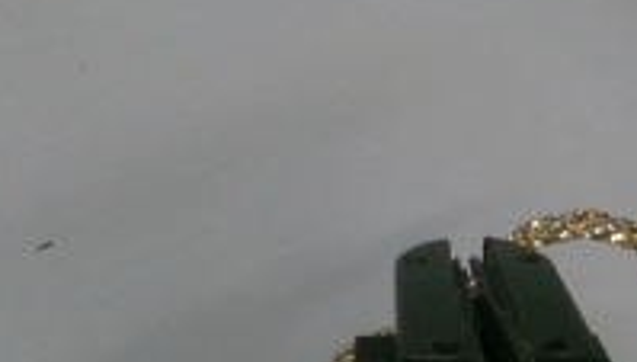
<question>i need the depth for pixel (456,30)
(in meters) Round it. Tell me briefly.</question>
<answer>From the lens, pixel (456,30) is about 0.21 meters away.</answer>
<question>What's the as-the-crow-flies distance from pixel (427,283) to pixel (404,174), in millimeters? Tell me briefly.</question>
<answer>Between pixel (427,283) and pixel (404,174), the distance is 84 millimeters.</answer>
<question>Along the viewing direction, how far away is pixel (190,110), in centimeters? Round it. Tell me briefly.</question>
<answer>Pixel (190,110) appears at a camera distance of 19 centimeters.</answer>
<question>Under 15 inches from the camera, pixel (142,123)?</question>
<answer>Yes</answer>
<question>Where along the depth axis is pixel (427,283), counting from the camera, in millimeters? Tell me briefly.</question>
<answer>The camera sees pixel (427,283) at a depth of 95 millimeters.</answer>
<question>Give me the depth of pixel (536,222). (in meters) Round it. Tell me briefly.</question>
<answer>Pixel (536,222) appears at a camera distance of 0.16 meters.</answer>
